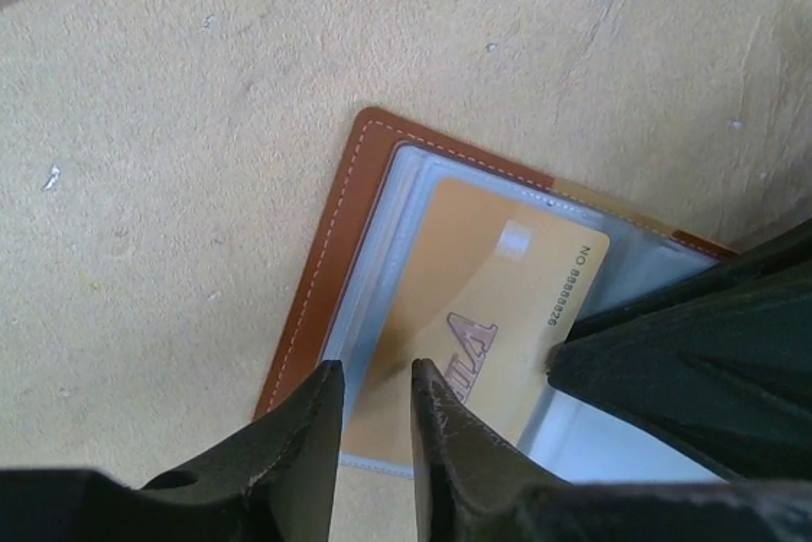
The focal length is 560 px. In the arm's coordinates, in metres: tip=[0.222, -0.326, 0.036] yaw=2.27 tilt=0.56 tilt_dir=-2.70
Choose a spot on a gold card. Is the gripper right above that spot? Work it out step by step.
Gold card: at (497, 278)
Spot straight below the gripper: (371, 352)
Gap right in the picture: about 0.034 m
Gap up in the picture: about 0.021 m
Picture right, in the arm's axes = (cos(yaw), sin(yaw)) = (cos(2.27), sin(2.27)) = (-0.644, 0.765)
Picture up, in the arm's axes = (-sin(yaw), cos(yaw)) = (-0.765, -0.644)
Move = gap right * picture right + gap up * picture up = 0.034 * (-0.644, 0.765) + 0.021 * (-0.765, -0.644) = (-0.038, 0.012) m
New position = tip + move = (0.222, -0.326) + (-0.038, 0.012) = (0.184, -0.314) m
Distance to move = sqrt((-0.038)^2 + 0.012^2) = 0.040 m
Lined up (within 0.02 m)? 0.040 >= 0.02, so no
